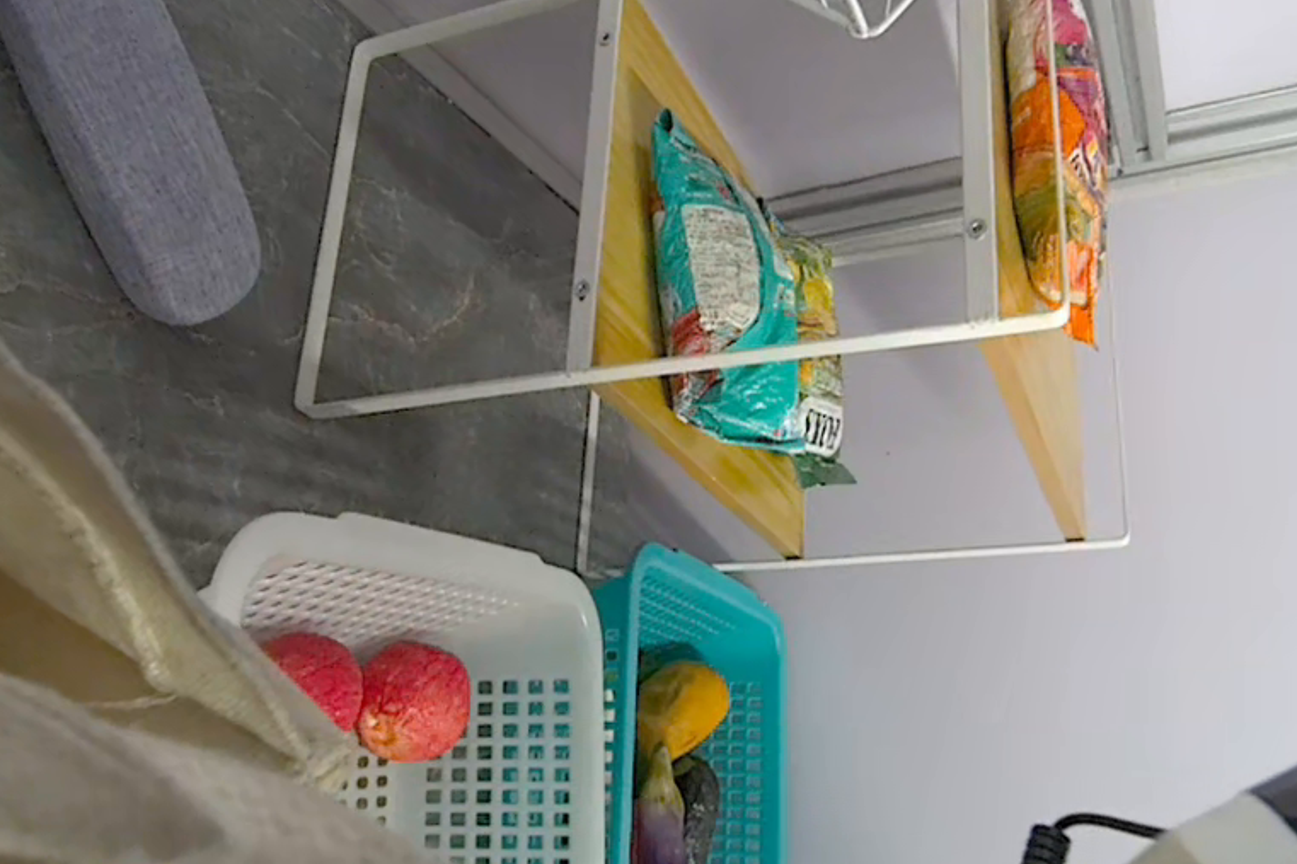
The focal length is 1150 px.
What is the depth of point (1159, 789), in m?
0.75
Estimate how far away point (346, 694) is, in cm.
48.9
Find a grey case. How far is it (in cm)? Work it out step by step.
Location: (106, 75)
Endpoints: (45, 134), (193, 70)
Apparent span = √((193 − 45)² + (134 − 70)²) = 161 px
Physical span ≈ 6.3 cm
Distance = focal length × physical span ÷ apparent span = 1150 × 6.3 ÷ 161 = 45.0 cm
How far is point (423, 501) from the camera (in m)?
0.65
